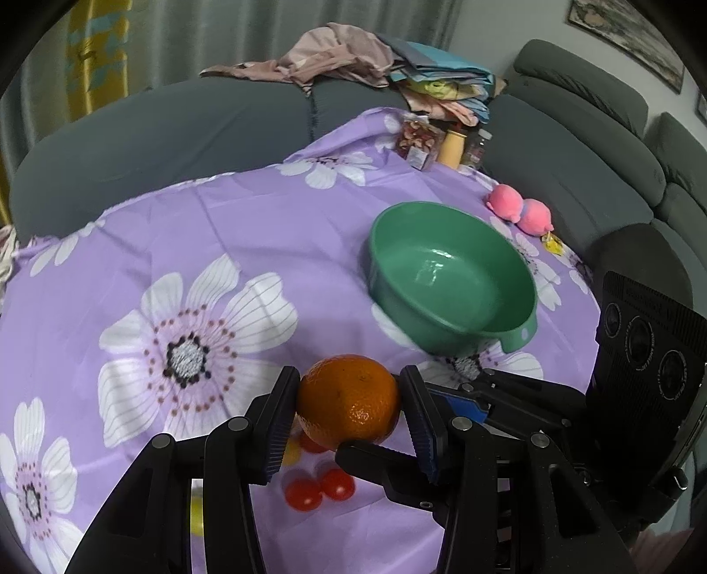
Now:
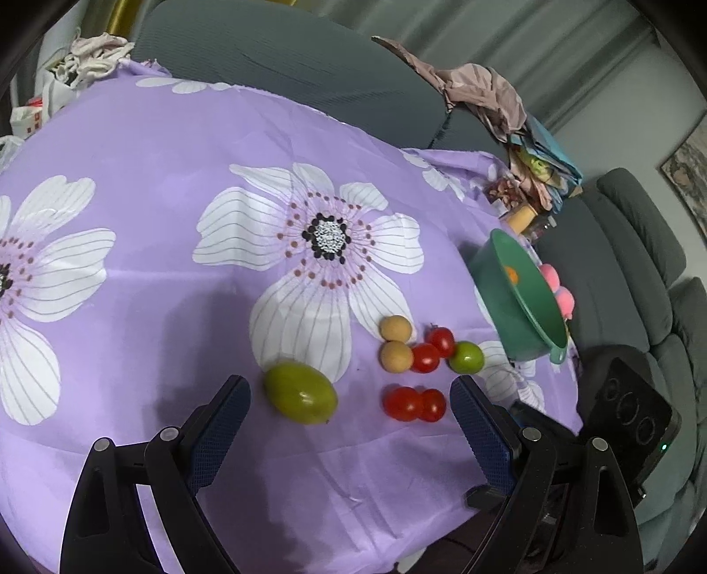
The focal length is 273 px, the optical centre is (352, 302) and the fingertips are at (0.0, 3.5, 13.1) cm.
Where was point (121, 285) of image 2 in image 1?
[85, 476]
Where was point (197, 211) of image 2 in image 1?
[96, 397]
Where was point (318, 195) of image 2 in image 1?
[164, 324]
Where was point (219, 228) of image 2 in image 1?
[108, 411]
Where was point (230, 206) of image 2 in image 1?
[107, 386]
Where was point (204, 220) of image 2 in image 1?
[100, 405]
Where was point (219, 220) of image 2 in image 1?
[106, 403]
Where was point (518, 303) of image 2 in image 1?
[423, 315]
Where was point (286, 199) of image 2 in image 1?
[141, 349]
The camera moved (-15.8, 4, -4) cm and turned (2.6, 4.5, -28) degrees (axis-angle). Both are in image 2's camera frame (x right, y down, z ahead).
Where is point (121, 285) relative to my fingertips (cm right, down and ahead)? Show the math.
Same point in image 1: (85, 476)
Lens distortion: too large to triangulate
Depth by eye: about 13.4 cm
Right of the camera: about -15.5 cm
Down from the camera: about -1.2 cm
Offset = (right, down, depth) - fingertips = (-15.5, -1.2, 13.4) - (0.0, 3.5, 13.1) = (-15.5, -4.7, 0.3) cm
Between the fingers? no
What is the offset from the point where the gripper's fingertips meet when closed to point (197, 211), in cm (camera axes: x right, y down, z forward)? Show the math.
Same point in image 1: (96, 397)
Lens distortion: too large to triangulate
Depth by eye: about 18.1 cm
Right of the camera: about -12.1 cm
Down from the camera: about -7.1 cm
Offset = (right, down, depth) - fingertips = (-12.1, -7.1, 18.1) - (0.0, 3.5, 13.1) = (-12.1, -10.6, 5.0) cm
Between the fingers? no
